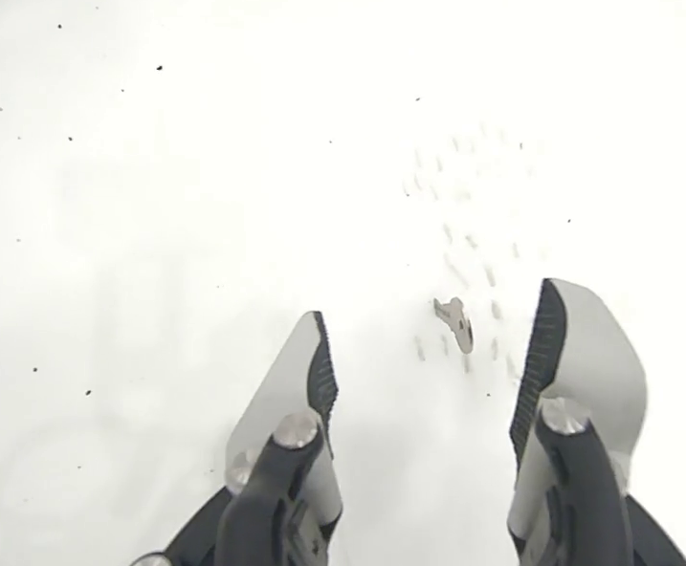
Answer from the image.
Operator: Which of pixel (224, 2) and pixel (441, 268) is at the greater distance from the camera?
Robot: The farther one is pixel (224, 2).
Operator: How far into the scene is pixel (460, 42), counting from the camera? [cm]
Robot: It's 20.2 cm away.
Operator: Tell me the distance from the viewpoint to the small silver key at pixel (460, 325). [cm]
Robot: Close to 16.6 cm.
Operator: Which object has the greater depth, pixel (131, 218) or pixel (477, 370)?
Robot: Probably pixel (131, 218).
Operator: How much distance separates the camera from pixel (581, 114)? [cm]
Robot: About 18.9 cm.
